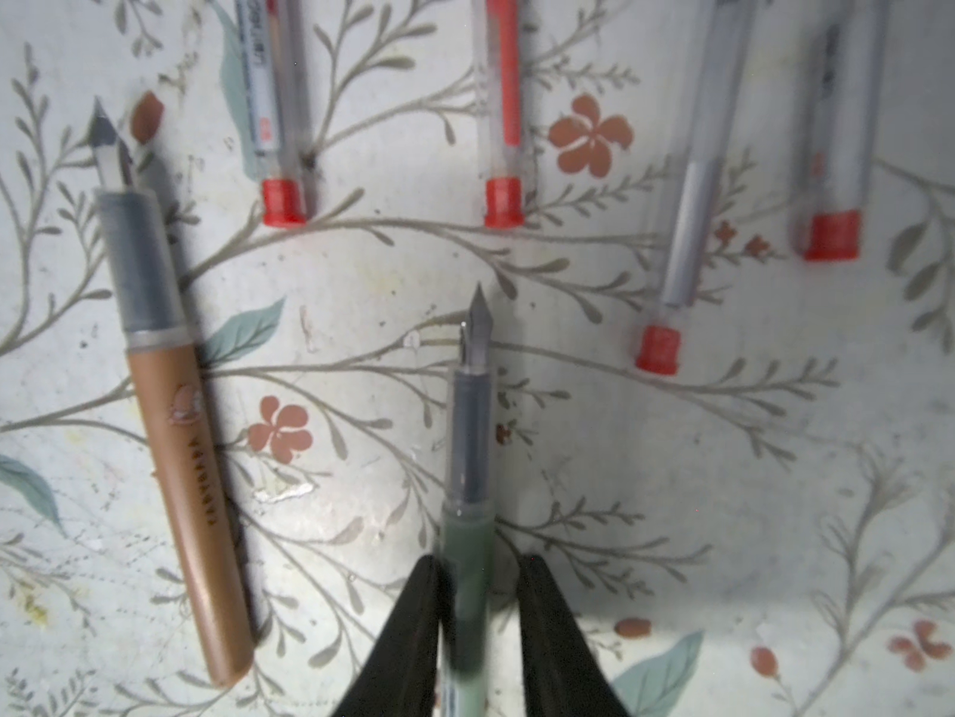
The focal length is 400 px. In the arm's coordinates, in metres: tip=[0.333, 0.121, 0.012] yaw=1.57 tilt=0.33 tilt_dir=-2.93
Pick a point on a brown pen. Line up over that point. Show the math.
Brown pen: at (163, 354)
Spot straight below the gripper: (487, 581)
Offset right in the image ≈ -0.068 m
Offset up in the image ≈ 0.051 m
Image right, in the arm's axes = (cos(yaw), sin(yaw)) = (cos(1.57), sin(1.57)) = (0.001, 1.000)
Image up, in the arm's axes = (-sin(yaw), cos(yaw)) = (-1.000, 0.001)
Move = offset right · image right + offset up · image up = -0.068 · (0.001, 1.000) + 0.051 · (-1.000, 0.001) = (-0.051, -0.068) m
New position = tip + move = (0.333, 0.121) + (-0.051, -0.068) = (0.282, 0.053) m
Length of the move = √((-0.051)² + (-0.068)²) = 0.085 m
Lined up already (within 0.02 m)? 0.085 ≥ 0.02, so no
